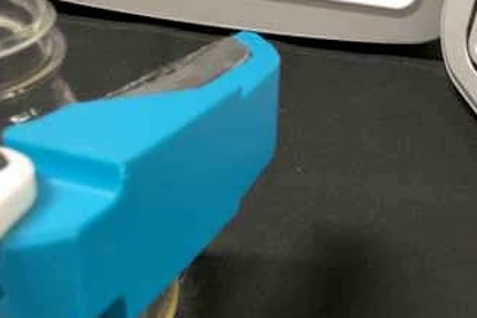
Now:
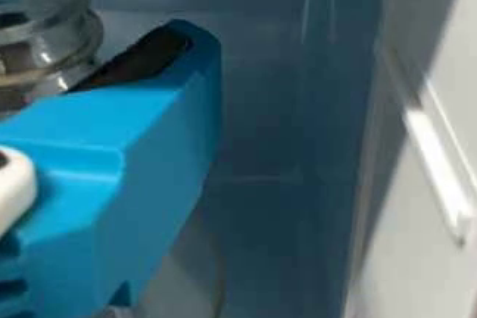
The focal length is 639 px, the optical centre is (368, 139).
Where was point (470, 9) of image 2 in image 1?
out of view
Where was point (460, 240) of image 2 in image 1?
out of view
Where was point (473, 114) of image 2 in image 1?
out of view
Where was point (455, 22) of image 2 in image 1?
out of view
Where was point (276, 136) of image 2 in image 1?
out of view
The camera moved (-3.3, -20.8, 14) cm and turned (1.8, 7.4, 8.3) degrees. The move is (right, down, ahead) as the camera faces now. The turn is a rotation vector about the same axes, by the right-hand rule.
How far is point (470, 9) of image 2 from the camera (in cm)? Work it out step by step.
In image 1: out of view, so can't triangulate
Estimated depth: about 11.8 cm
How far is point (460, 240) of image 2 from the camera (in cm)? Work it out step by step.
In image 1: out of view, so can't triangulate
Estimated depth: about 12.3 cm
